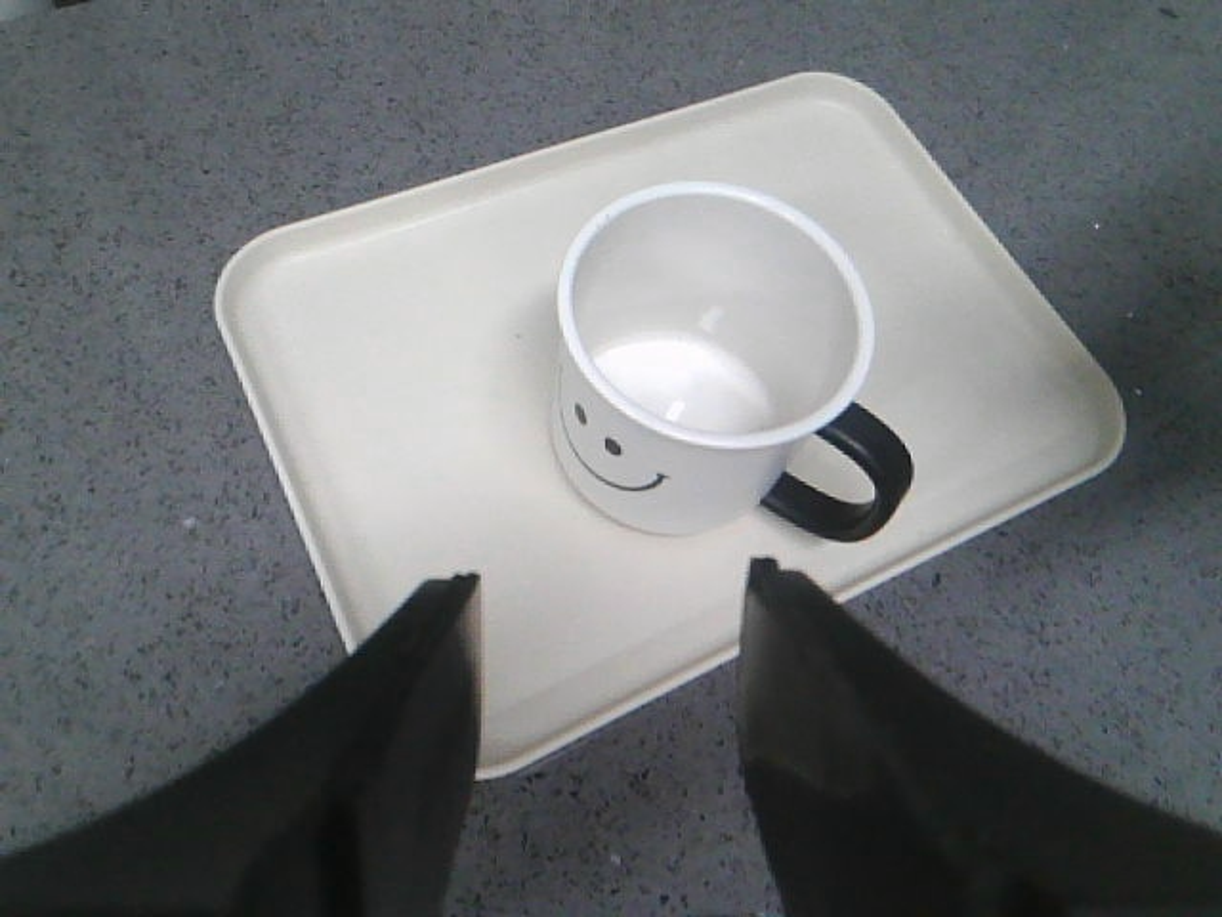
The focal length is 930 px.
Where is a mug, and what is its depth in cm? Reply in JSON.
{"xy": [718, 319], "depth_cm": 33.4}
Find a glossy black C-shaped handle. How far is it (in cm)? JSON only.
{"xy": [860, 434], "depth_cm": 27.3}
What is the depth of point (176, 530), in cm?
31.3
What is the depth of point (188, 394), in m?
0.336
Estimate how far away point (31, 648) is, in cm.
29.1
